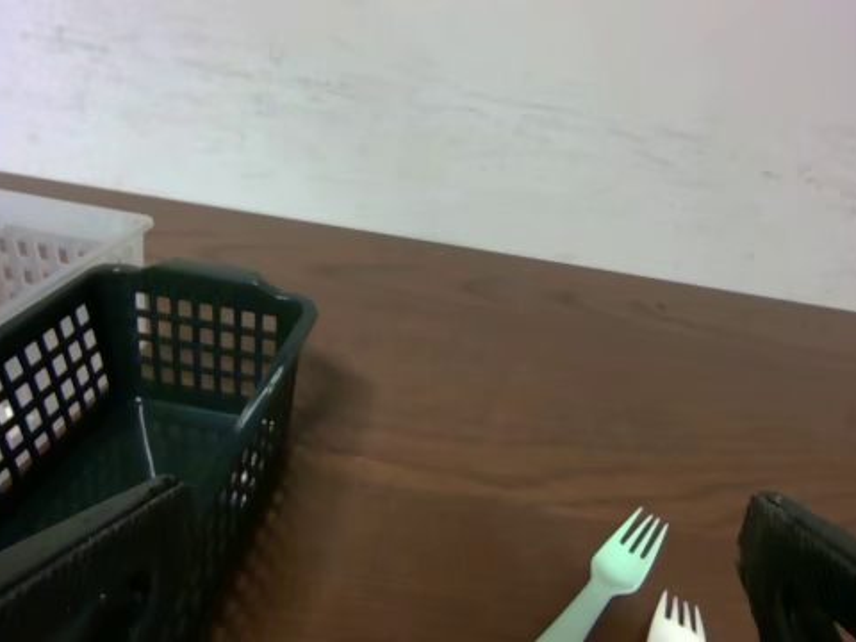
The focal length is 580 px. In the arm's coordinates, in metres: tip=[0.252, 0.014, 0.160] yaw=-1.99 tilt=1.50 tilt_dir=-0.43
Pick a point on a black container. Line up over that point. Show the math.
Black container: pixel (95, 430)
Going straight down, the gripper lands: below the picture
Offset right in the picture ~ -0.189 m
Offset up in the picture ~ 0.179 m
Picture right, in the arm's axes = (cos(yaw), sin(yaw)) = (cos(-1.99), sin(-1.99)) = (-0.407, -0.913)
Picture up, in the arm's axes = (-sin(yaw), cos(yaw)) = (0.913, -0.407)
Move = offset right * picture right + offset up * picture up = -0.189 * (-0.407, -0.913) + 0.179 * (0.913, -0.407) = (0.240, 0.100) m
Target = tip + move = (0.252, 0.014) + (0.240, 0.100) = (0.492, 0.114) m
Length of the move = sqrt(0.240**2 + 0.100**2) = 0.260 m
Lined up already (within 0.02 m)? 0.260 >= 0.02, so no
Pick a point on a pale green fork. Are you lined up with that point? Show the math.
Pale green fork: pixel (630, 551)
Going straight down, the gripper lands: below the picture
Offset right in the picture ~ 0.102 m
Offset up in the picture ~ 0.139 m
Picture right, in the arm's axes = (cos(yaw), sin(yaw)) = (cos(-1.99), sin(-1.99)) = (-0.407, -0.913)
Picture up, in the arm's axes = (-sin(yaw), cos(yaw)) = (0.913, -0.407)
Move = offset right * picture right + offset up * picture up = 0.102 * (-0.407, -0.913) + 0.139 * (0.913, -0.407) = (0.085, -0.150) m
Target = tip + move = (0.252, 0.014) + (0.085, -0.150) = (0.337, -0.136) m
Length of the move = sqrt(0.085**2 + (-0.150)**2) = 0.172 m
Lined up (within 0.02 m)? 0.172 >= 0.02, so no
